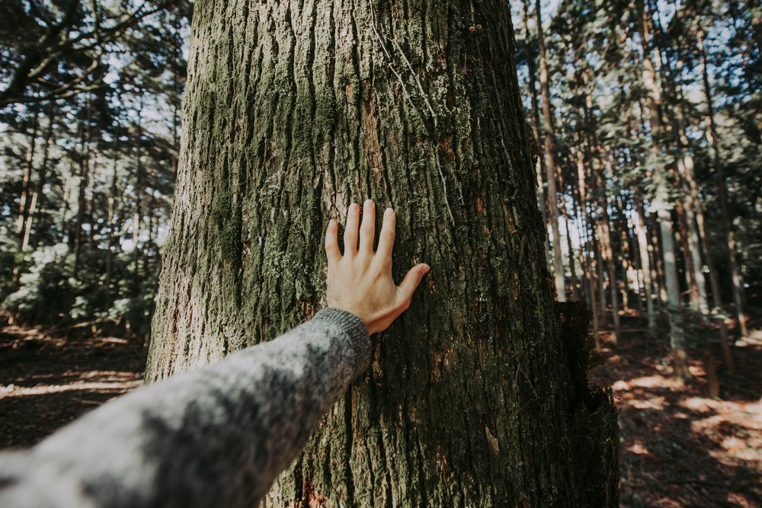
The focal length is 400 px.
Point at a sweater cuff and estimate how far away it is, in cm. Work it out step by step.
Position in the image: (351, 332)
Opposite edges: (330, 307), (369, 364)
Apparent span = √((369 − 330)² + (364 − 307)²) = 69 px
Real span ≈ 9.0 cm
Depth = focal length × real span ÷ apparent span = 400 × 9.0 ÷ 69 = 52.2 cm
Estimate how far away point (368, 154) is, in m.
0.61
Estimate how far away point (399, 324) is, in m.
0.59
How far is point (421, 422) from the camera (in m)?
0.56
